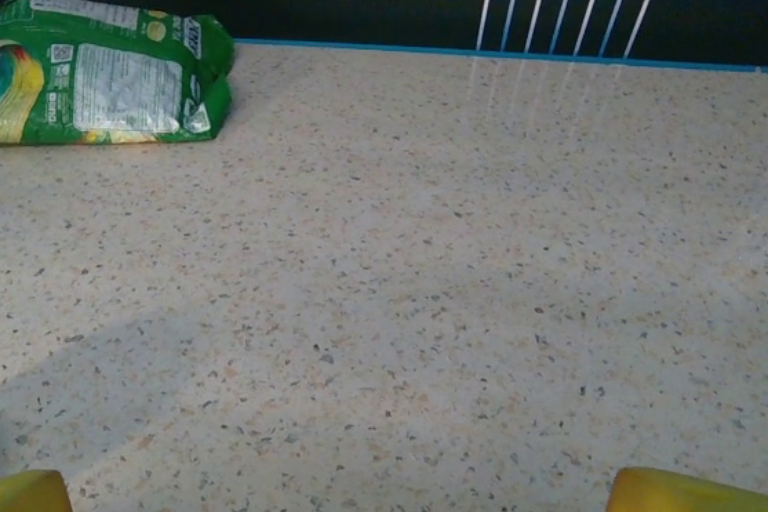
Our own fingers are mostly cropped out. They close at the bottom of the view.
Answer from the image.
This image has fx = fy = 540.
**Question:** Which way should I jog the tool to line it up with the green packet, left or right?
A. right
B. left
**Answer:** B

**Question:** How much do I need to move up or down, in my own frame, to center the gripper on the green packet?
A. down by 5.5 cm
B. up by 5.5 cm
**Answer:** B

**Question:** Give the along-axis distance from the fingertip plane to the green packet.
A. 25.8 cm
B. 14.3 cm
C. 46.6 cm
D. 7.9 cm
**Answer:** A

